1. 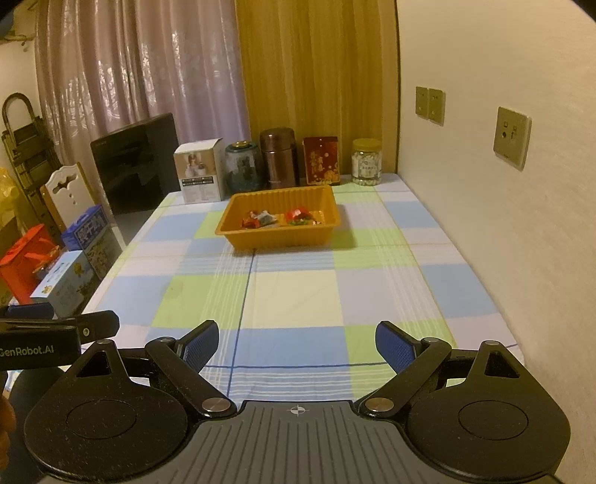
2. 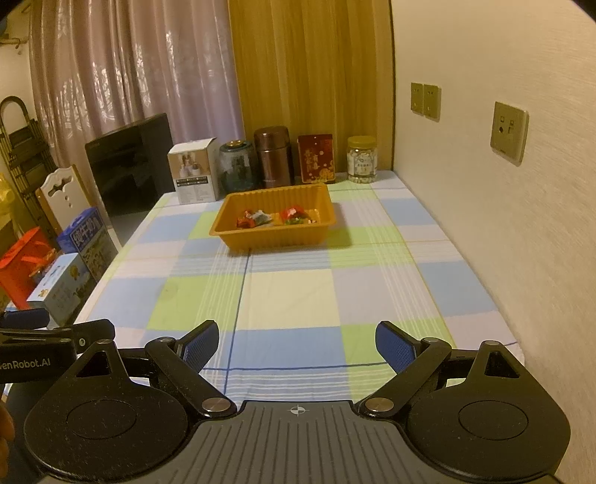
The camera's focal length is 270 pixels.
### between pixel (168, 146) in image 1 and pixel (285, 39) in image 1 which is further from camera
The more distant is pixel (168, 146) in image 1.

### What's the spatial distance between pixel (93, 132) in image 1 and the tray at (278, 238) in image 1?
Looks like 1.904 meters.

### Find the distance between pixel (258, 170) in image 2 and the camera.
About 0.858 meters from the camera.

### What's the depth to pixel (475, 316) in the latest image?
0.402 meters.

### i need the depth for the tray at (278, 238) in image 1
Somewhere near 0.601 meters.

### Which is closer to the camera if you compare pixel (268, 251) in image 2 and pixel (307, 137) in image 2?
Pixel (268, 251) in image 2 is closer.

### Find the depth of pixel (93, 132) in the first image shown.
Around 1.473 meters.

